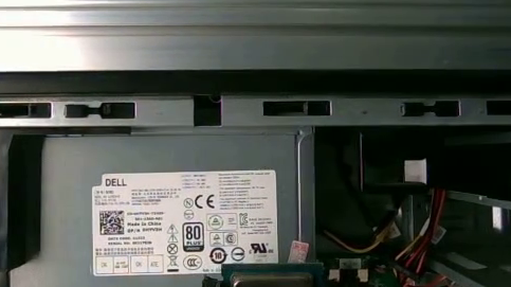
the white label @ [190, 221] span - 0.076m
